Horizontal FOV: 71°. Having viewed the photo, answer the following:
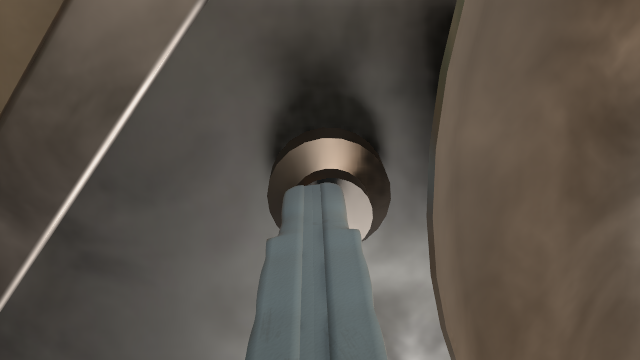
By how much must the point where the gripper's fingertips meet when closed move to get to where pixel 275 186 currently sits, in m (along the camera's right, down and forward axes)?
(-0.016, -0.007, 0.014)

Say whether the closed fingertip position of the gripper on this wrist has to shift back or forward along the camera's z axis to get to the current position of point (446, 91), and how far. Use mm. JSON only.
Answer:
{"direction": "back", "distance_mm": 37}

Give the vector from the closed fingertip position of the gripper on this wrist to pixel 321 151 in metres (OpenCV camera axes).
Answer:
(0.003, -0.021, 0.007)

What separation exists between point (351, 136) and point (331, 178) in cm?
2.9

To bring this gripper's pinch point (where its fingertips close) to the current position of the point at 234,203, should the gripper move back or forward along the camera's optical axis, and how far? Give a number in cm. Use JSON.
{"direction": "forward", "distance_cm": 3.6}

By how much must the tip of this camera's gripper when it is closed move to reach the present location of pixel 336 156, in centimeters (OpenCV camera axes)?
(0.8, -1.9, 0.7)

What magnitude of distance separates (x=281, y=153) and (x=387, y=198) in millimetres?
48

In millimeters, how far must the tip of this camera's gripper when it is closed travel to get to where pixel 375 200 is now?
28

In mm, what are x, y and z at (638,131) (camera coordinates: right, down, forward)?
(133, -20, 186)

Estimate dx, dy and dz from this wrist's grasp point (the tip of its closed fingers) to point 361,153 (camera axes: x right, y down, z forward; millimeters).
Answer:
(18, -20, 10)

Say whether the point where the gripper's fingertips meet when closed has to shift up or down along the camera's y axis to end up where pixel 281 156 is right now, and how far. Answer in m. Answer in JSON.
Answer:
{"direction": "up", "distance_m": 0.019}

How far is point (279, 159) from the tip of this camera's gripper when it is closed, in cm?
2.8

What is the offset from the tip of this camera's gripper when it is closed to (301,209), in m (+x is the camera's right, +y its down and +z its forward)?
(-0.004, 0.000, -0.023)

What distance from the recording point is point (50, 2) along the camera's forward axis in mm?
888

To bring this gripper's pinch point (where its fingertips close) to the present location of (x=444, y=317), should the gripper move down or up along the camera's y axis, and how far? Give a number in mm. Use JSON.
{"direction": "down", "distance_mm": 40}

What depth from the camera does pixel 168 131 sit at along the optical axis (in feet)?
0.627

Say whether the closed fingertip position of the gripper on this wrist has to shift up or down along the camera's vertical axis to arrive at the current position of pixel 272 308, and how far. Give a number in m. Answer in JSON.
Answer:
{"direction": "down", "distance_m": 0.019}

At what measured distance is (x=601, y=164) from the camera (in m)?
0.187

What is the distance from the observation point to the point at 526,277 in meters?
0.189
